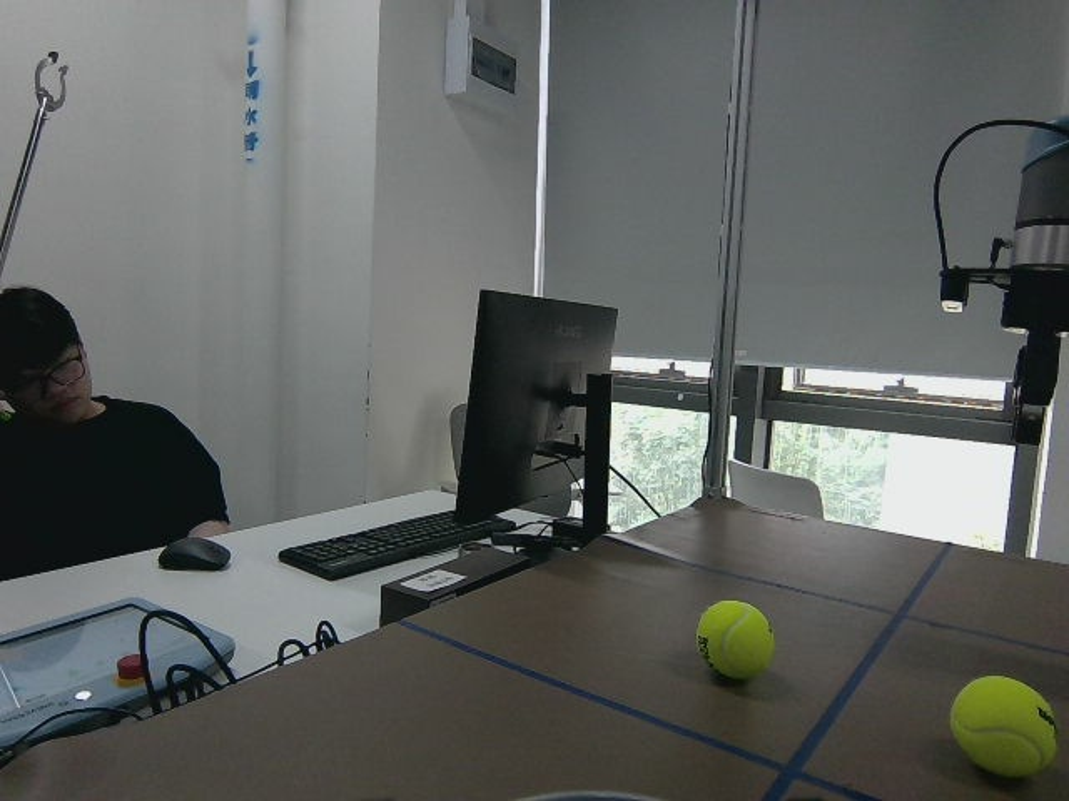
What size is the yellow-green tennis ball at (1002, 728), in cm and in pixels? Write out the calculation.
Real size ≈ 6.7 cm
Edges: (972, 759), (1038, 693)
Size in pixels = √((1038 − 972)² + (759 − 693)²) = 93 px
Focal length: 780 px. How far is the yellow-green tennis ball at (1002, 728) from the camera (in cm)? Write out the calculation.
Distance = focal length × real size ÷ size in pixels = 780 × 6.7 ÷ 93 = 56.2 cm
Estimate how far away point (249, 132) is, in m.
2.517
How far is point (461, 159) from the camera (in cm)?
271.4
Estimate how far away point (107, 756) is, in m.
0.525
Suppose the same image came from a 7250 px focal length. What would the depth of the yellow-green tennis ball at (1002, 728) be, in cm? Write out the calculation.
Distance = focal length × real size ÷ size in pixels = 7250 × 6.7 ÷ 93 = 522.3 cm
